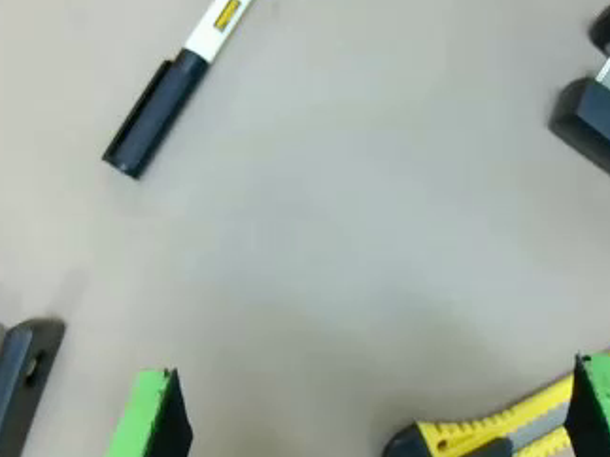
Operator: Depth to the spot at pixel <12, 189>, please.
[A] 51 mm
[B] 244 mm
[C] 111 mm
Robot: [B]
Operator: What's the depth to the marker pen at <214, 21>?
[A] 244 mm
[B] 460 mm
[C] 867 mm
[D] 1633 mm
Robot: [A]
Operator: Report the depth value at the spot at pixel <531, 46>.
[A] 262 mm
[B] 426 mm
Robot: [A]
Operator: What is the direct line distance between the marker pen at <214, 21> and the yellow utility knife at <544, 420>?
[A] 345 mm
[B] 197 mm
[C] 113 mm
Robot: [B]
Operator: What's the depth to the yellow utility knife at <544, 420>?
[A] 689 mm
[B] 252 mm
[C] 416 mm
[D] 152 mm
Robot: [B]
Operator: Please tell me the depth of the spot at pixel <416, 244> as seen from the camera.
[A] 253 mm
[B] 157 mm
[C] 97 mm
Robot: [A]
